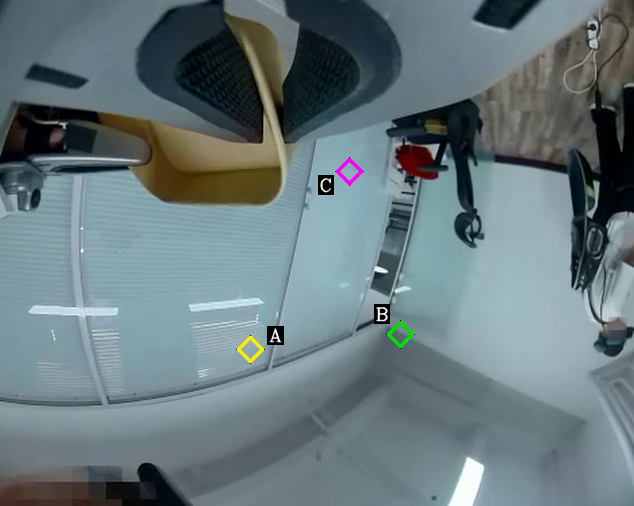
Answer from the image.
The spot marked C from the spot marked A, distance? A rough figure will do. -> 5 ft
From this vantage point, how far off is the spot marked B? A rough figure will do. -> 9 ft
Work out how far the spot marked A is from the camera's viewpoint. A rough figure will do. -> 4 ft
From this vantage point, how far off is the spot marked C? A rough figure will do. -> 5 ft
